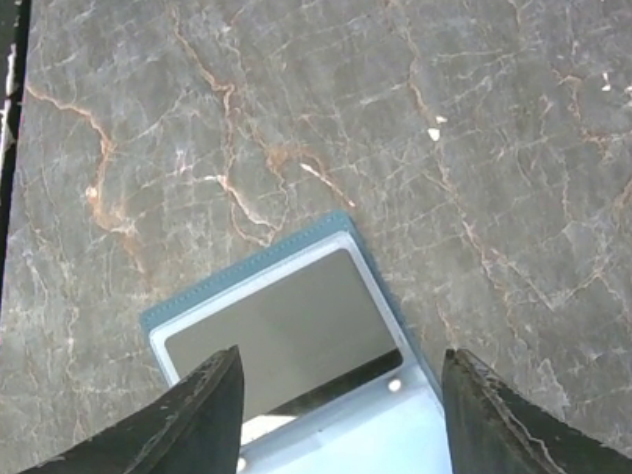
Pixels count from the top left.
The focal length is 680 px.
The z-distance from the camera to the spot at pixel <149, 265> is 31.6 centimetres.
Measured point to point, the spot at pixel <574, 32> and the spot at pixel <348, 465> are 21.9 centimetres apart.
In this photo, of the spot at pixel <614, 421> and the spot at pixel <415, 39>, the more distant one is the spot at pixel <415, 39>.
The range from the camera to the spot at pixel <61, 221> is 33.3 centimetres.
